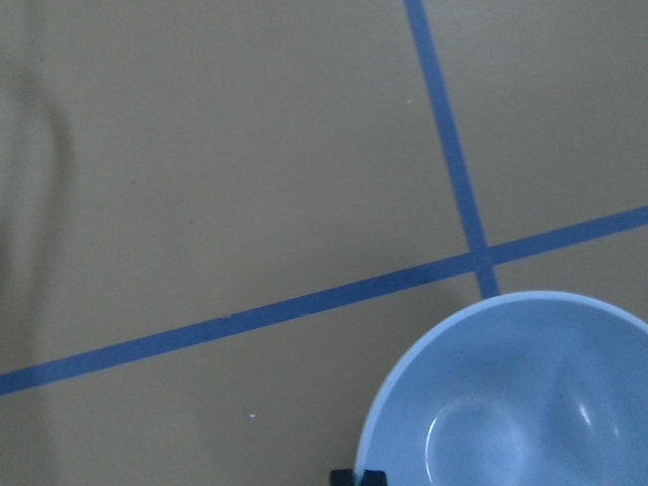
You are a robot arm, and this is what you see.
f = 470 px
What's the distance to the spot at x=354, y=20 from the camera position?
A) 36.1 cm
B) 25.8 cm
C) 70.9 cm
D) 50.6 cm
Answer: B) 25.8 cm
Pick the farther one: the spot at x=261, y=416 or the spot at x=569, y=341.
A) the spot at x=569, y=341
B) the spot at x=261, y=416
Answer: B) the spot at x=261, y=416
Estimate how far the spot at x=394, y=37 lies from the spot at x=91, y=318 in the physical scene.
A) 44.0 cm
B) 21.6 cm
Answer: B) 21.6 cm
Is the spot at x=320, y=360 more distant from the camera than 40 cm?
A) Yes
B) No
Answer: B) No
depth of the spot at x=91, y=318
A) 23.2 cm
B) 12.9 cm
Answer: A) 23.2 cm
